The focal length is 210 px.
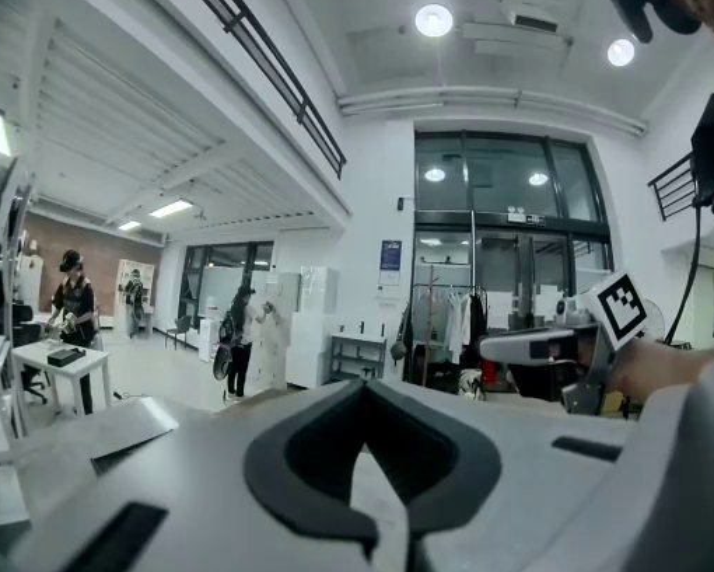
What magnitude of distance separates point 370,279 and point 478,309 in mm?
1574

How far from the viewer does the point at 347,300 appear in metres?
3.22

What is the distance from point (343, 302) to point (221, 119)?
2672mm

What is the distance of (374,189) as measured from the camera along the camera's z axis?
3326mm

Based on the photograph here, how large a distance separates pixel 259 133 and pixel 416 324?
291.5cm

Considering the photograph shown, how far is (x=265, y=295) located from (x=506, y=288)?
378.0cm

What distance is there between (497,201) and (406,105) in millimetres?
2346

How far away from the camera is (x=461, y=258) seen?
3055 millimetres

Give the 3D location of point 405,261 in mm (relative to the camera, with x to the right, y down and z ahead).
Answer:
(715, -365, 3053)

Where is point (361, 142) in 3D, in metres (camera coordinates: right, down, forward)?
(0.080, -2.721, 3.516)

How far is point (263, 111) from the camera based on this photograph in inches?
53.73

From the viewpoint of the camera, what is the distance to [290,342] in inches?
118.21

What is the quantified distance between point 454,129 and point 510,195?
1672 millimetres

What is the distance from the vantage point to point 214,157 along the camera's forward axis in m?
1.70

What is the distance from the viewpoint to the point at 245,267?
431.5 centimetres

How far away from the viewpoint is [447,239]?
3.17m

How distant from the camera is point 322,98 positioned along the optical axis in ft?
8.94

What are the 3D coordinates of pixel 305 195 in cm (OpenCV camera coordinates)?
(-60.4, -106.2, 232.6)

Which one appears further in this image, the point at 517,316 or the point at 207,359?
the point at 207,359
